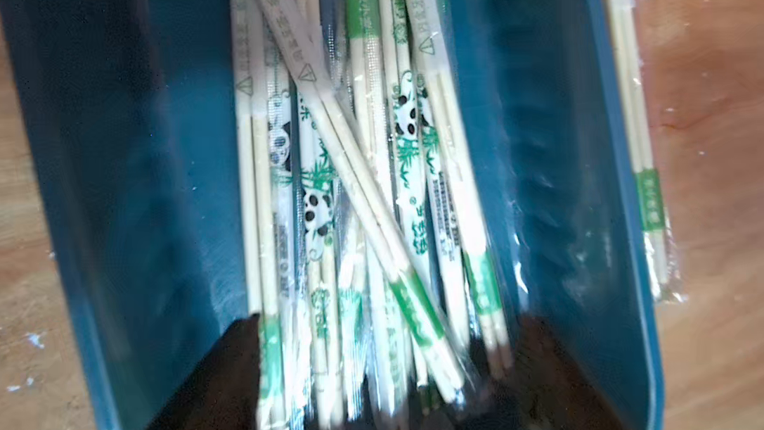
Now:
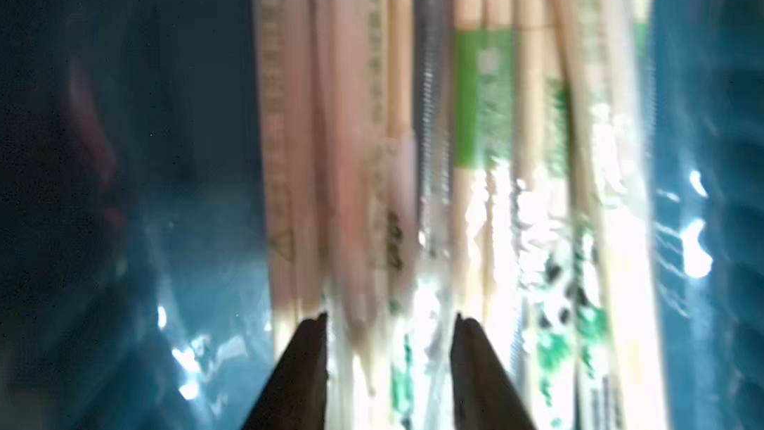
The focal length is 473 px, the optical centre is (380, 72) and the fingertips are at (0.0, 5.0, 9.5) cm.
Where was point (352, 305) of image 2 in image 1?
[290, 109]
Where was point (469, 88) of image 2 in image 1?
out of view
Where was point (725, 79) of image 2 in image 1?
out of view
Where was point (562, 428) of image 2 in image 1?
[416, 205]
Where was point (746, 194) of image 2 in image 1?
[508, 61]
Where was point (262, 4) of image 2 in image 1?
out of view
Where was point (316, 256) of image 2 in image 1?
[264, 88]
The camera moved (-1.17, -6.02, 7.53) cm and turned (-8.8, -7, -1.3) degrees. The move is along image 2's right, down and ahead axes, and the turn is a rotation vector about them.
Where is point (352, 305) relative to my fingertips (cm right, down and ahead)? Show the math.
Same point in image 1: (290, 109)
Lens distortion: small
Corrected for the turn = (290, 109) rotated by (8.8, 7, 1.3) degrees = (349, 35)
Disparity in y = 35 − 305 = -270 px
Pixels from centre = 35 − 72 = -37 px
Depth = (focal length × move down − pixels from centre × move ahead) / disparity = (473 × (-6.02) − (-37) × 7.53) / (-270) = (-2847.46 − (-278.61)) / (-270) = -2568.85 / (-270) = 9.5 cm
Right of the camera ≈ -0.6 cm
Down from the camera ≈ 4.4 cm
Offset = (right, down, depth) − fingertips = (-0.6, 4.4, 9.5) − (0.0, 5.0, 9.5) = (-0.6, -0.6, 0.0) cm
If I closed now, would that point be between the fingertips? yes
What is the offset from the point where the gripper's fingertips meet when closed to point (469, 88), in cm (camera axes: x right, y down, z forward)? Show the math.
Same point in image 1: out of view, so can't triangulate
Estimated depth ≈ 9.7 cm
Right of the camera = (x − centre x) × depth / focal length = (469 − 380) × 9.7 / 473 = 1.8 cm
Down from the camera = (y − centre y) × depth / focal length = (88 − 72) × 9.7 / 473 = 0.3 cm
Offset = (right, down, depth) − fingertips = (1.8, 0.3, 9.7) − (0.0, 5.0, 9.5) = (1.8, -4.7, 0.2) cm
If I closed now, would that point be between the fingertips? no
